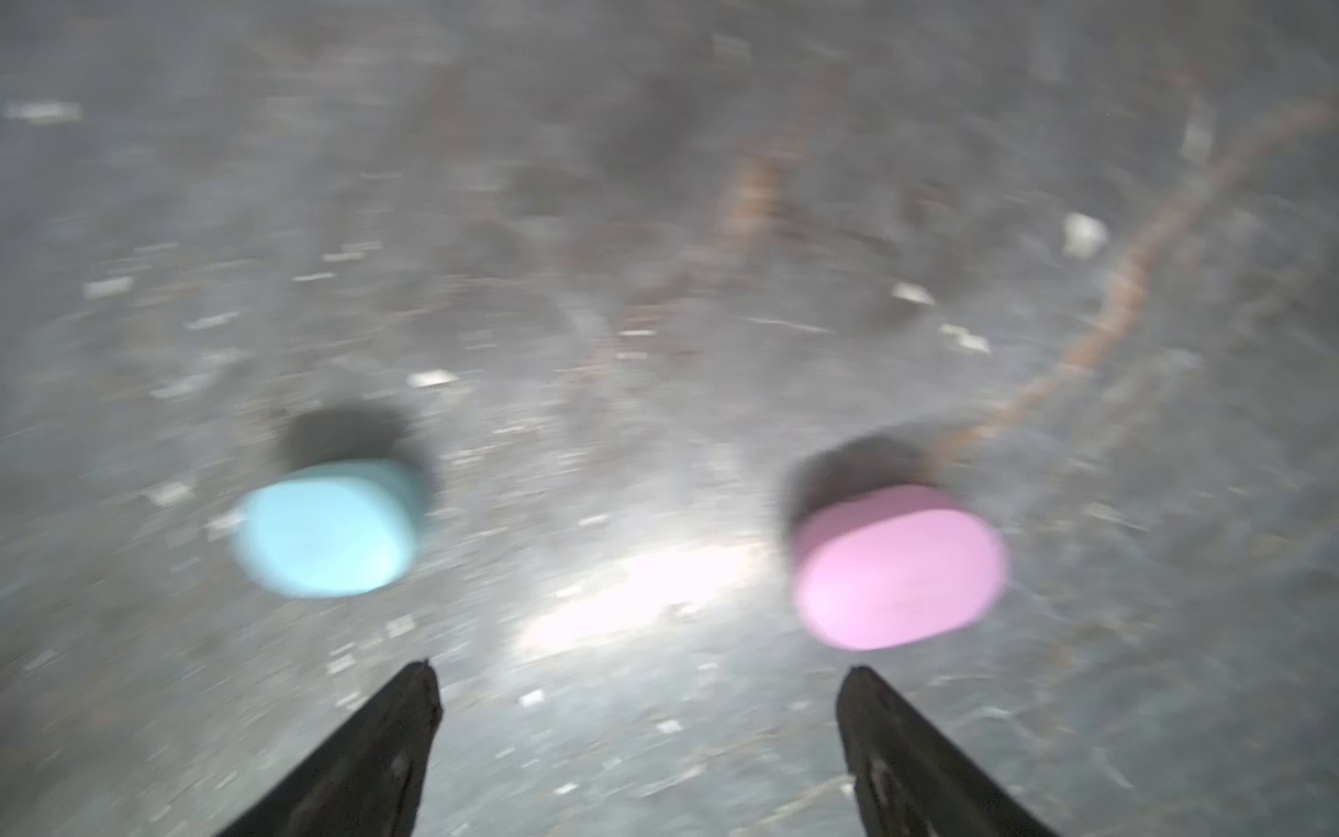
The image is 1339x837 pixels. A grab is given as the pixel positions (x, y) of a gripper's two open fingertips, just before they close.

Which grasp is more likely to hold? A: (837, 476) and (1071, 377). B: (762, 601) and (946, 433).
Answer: B

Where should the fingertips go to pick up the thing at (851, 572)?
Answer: [[782, 625], [954, 437]]

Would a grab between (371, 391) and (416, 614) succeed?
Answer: Yes

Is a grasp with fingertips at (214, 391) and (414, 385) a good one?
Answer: No

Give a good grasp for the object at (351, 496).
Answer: [[330, 401], [378, 610]]

